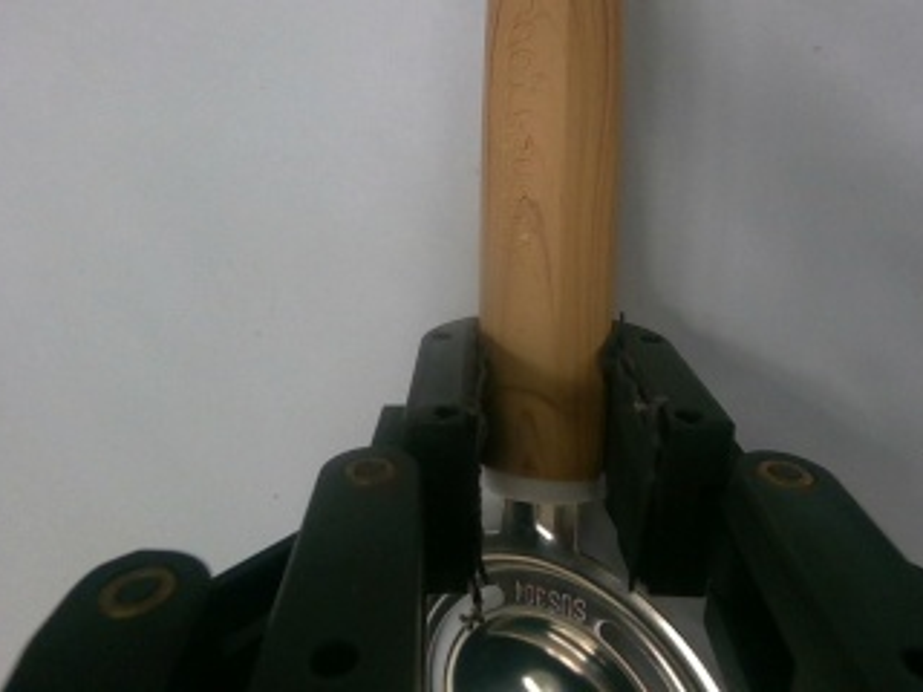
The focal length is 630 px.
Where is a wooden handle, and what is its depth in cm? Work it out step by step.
Position in the image: (552, 36)
Edges: (481, 238), (611, 241)
Apparent span = sqrt((611 - 481)**2 + (241 - 238)**2) = 130 px
Physical span ~ 1.9 cm
Distance = focal length * physical span / apparent span = 630 * 1.9 / 130 = 9.2 cm
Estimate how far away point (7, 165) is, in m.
0.15
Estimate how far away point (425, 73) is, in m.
0.13
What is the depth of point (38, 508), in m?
0.15
